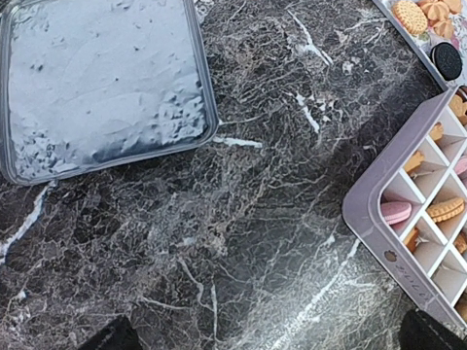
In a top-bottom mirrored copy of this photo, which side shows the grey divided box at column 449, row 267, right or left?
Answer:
right
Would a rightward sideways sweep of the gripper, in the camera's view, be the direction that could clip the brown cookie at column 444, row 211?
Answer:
yes
